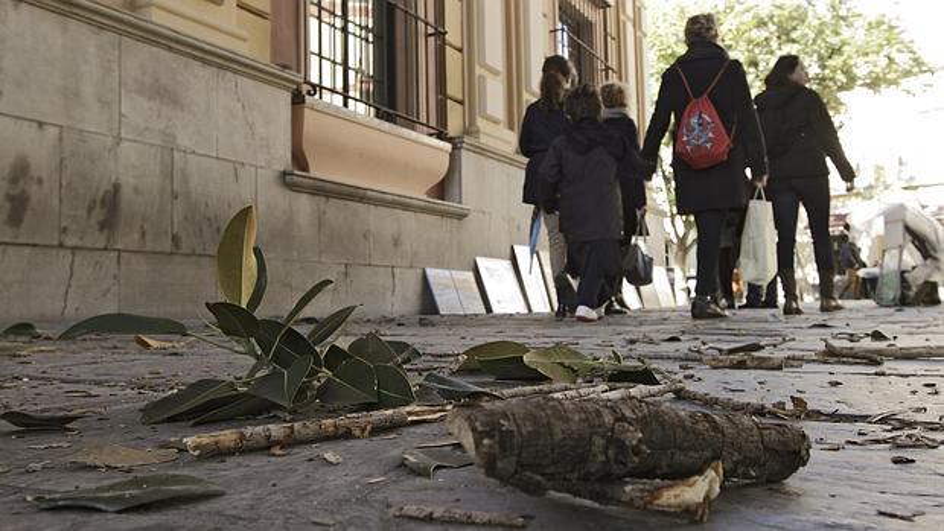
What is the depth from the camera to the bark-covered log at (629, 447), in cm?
83.3
